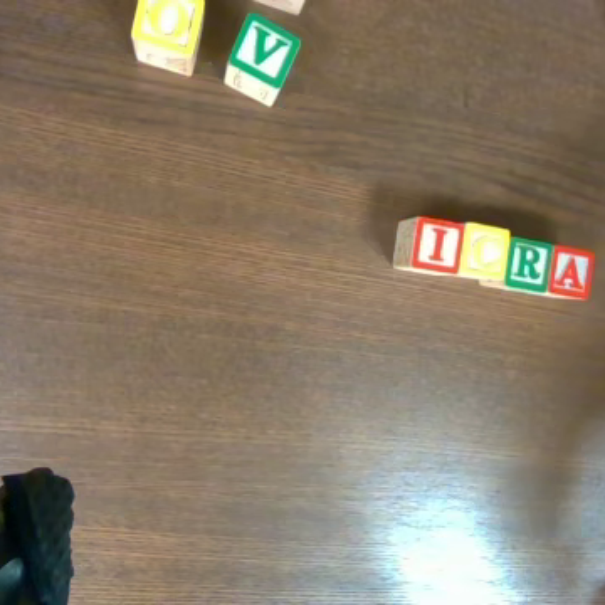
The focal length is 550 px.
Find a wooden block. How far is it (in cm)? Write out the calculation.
Pixel: (266, 47)
Opposite edges: (236, 47), (287, 72)
Span in pixels = √((287 - 236)² + (72 - 47)²) = 57 px
Real span ≈ 2.8 cm
Distance = focal length · real span / span in pixels = 550 · 2.8 / 57 = 27.0 cm
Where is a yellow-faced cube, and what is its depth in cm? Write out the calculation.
Pixel: (486, 241)
Opposite edges: (481, 278), (488, 226)
Span in pixels = √((488 - 481)² + (278 - 226)²) = 52 px
Real span ≈ 3.0 cm
Distance = focal length · real span / span in pixels = 550 · 3.0 / 52 = 31.7 cm
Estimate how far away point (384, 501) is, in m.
0.344
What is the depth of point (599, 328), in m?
0.380
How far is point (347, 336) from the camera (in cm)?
33.2
